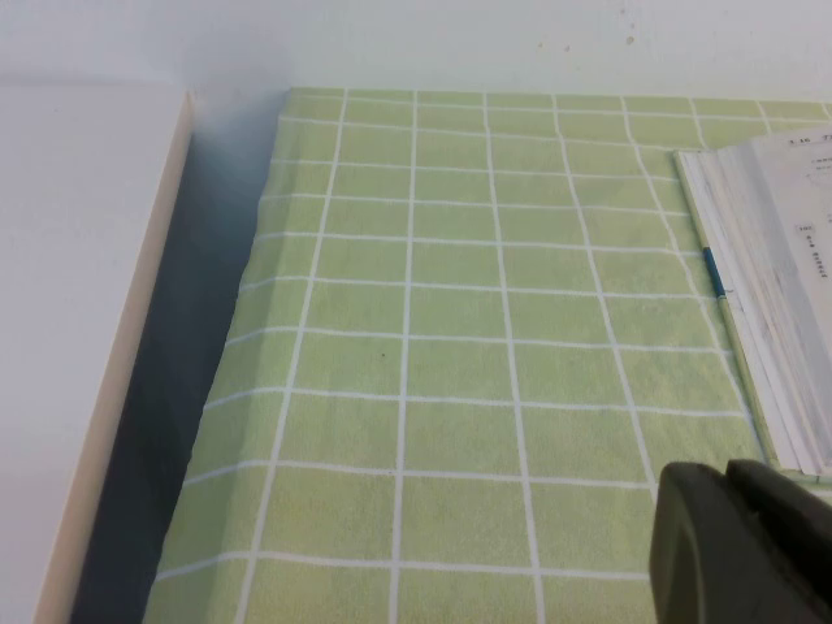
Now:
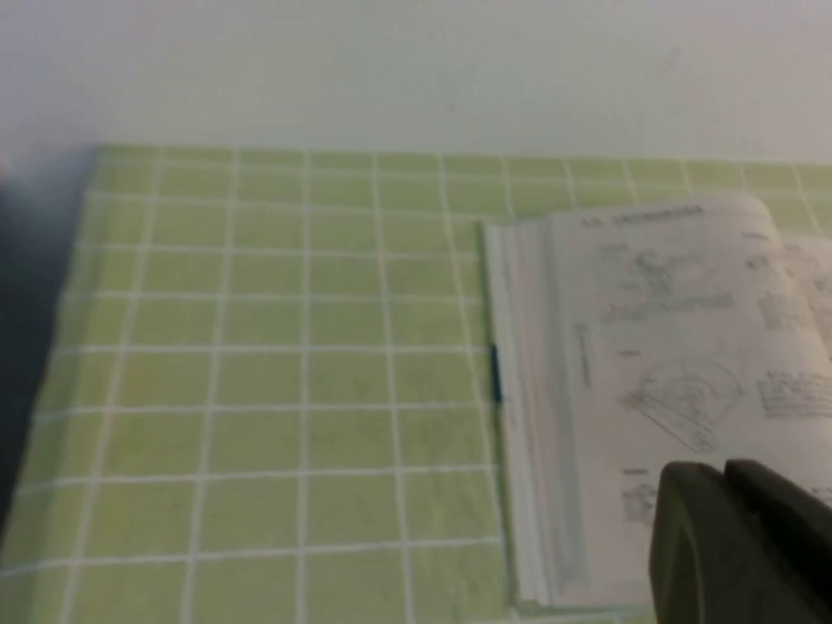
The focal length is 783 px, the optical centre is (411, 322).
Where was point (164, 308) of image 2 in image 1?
[357, 207]
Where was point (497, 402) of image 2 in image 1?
[718, 296]
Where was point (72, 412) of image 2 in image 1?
[276, 279]
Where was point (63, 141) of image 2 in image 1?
[255, 83]
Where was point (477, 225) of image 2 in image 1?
[669, 154]
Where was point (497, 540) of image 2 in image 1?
[740, 414]
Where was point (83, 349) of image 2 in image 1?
[284, 234]
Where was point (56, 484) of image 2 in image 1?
[265, 331]
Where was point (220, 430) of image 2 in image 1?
[421, 303]
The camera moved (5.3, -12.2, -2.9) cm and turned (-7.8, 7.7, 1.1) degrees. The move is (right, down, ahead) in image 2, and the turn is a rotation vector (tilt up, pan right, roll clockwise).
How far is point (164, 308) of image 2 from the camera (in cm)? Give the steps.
Same point in image 1: (357, 207)
Lens distortion: small
Without the rotation = (357, 207) rotated by (7.8, -7.7, -1.1) degrees = (243, 94)
Shift in y = 94 − 308 = -214 px
Pixels from centre = 94 − 322 = -228 px
Depth = (focal length × move down − pixels from centre × move ahead) ÷ shift = (783 × (-12.2) − (-228) × (-2.9)) ÷ (-214) = (-9552.6 − 661.2) ÷ (-214) = -10213.8 ÷ (-214) = 47.7 cm
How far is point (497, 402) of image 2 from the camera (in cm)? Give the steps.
Same point in image 1: (718, 296)
Lens distortion: small
Without the rotation = (718, 296) rotated by (7.8, -7.7, -1.1) degrees = (604, 187)
Shift in y = 187 − 402 = -215 px
Pixels from centre = 187 − 322 = -135 px
Depth = (focal length × move down − pixels from centre × move ahead) ÷ shift = (783 × (-12.2) − (-135) × (-2.9)) ÷ (-215) = (-9552.6 − 391.5) ÷ (-215) = -9944.1 ÷ (-215) = 46.3 cm
